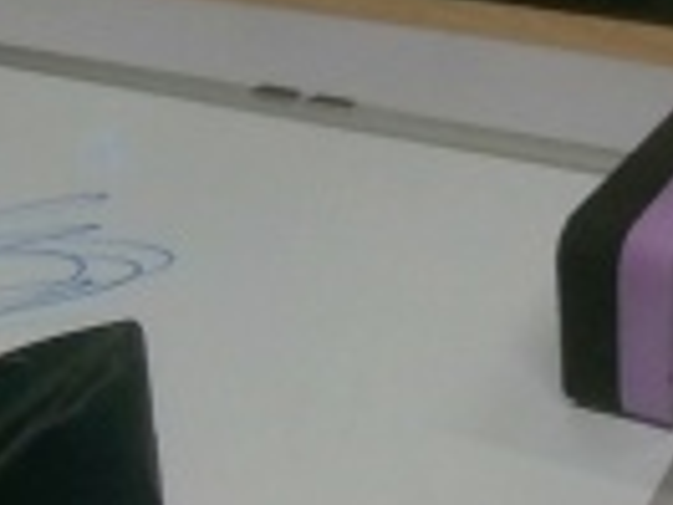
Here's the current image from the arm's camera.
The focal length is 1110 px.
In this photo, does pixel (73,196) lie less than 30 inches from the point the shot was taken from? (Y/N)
Y
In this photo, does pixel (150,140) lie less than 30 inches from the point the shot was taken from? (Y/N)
Y
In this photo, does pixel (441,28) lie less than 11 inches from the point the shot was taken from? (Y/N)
N
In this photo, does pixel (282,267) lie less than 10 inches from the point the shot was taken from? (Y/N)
N
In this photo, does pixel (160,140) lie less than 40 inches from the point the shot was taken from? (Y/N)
Y
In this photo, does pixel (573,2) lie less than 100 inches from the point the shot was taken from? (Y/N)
Y
